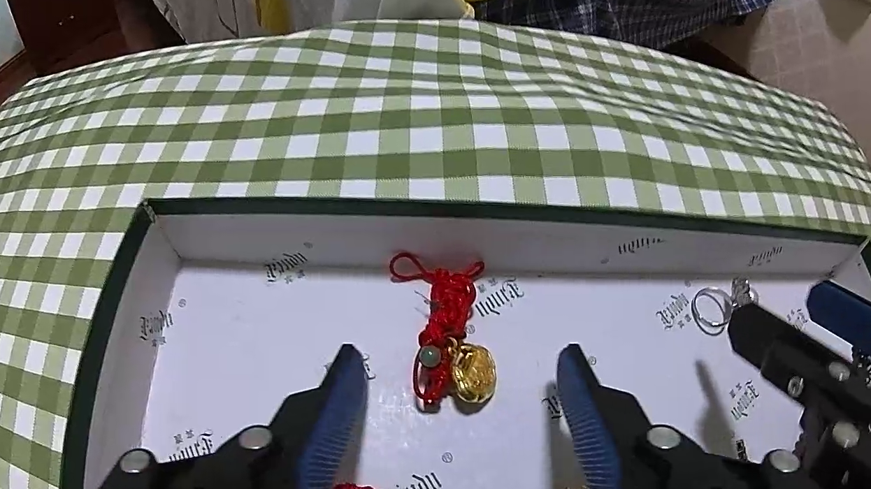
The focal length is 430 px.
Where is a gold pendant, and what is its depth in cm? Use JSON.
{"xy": [471, 362], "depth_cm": 12.8}
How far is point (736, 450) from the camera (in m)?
0.12
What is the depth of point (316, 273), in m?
0.15
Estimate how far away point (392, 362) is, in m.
0.13
